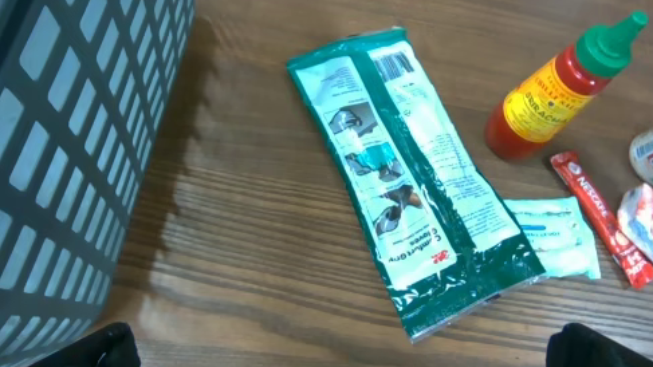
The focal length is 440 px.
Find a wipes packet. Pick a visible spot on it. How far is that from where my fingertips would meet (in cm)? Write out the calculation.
Where the fingertips would meet: pixel (346, 345), depth ~ 9.5 cm
Wipes packet: pixel (451, 251), depth ~ 37.6 cm
Ahead = object depth - fingertip depth = 37.6 - 9.5 = 28.1 cm
Right of the fingertips ~ 8.8 cm
Down from the fingertips ~ 1.7 cm
Distance = sqrt(ahead**2 + right**2 + down**2) = sqrt(28.1**2 + 8.8**2 + 1.7**2) = 29.5 cm
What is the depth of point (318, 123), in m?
0.42
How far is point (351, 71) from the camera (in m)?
0.45
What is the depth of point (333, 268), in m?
0.39
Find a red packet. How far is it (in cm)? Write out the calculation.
Position in the image: (638, 269)
Edge pixels: (558, 154), (647, 281)
Size in the image = sqrt((647 - 558)**2 + (281 - 154)**2) = 155 px
True size ~ 15.2 cm
Depth = focal length * true size / size in the image = 440 * 15.2 / 155 = 43.1 cm
